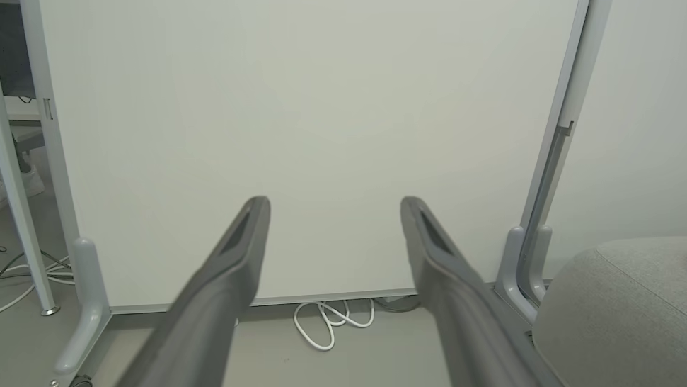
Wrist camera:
Question: i need the depth for the surface at (x=114, y=372)
(a) 685mm
(b) 385mm
Answer: a

Question: i need the depth for the surface at (x=308, y=258)
(a) 1209mm
(b) 778mm
Answer: b

Question: i need the depth for the surface at (x=112, y=230)
(a) 1188mm
(b) 679mm
Answer: b

